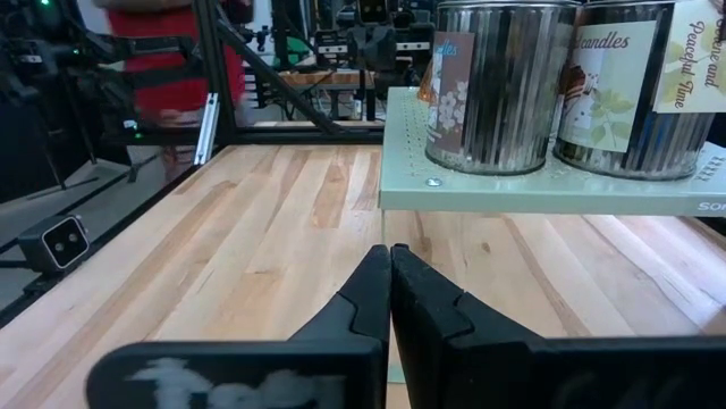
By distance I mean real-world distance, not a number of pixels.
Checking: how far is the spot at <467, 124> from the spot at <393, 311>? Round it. 6 inches
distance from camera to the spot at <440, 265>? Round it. 15 inches
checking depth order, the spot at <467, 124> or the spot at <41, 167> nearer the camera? the spot at <467, 124>
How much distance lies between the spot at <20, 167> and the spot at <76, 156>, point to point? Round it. 13 inches
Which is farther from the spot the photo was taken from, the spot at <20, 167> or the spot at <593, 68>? the spot at <20, 167>
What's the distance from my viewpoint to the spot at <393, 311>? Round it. 4 inches
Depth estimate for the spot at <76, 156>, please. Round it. 101 inches
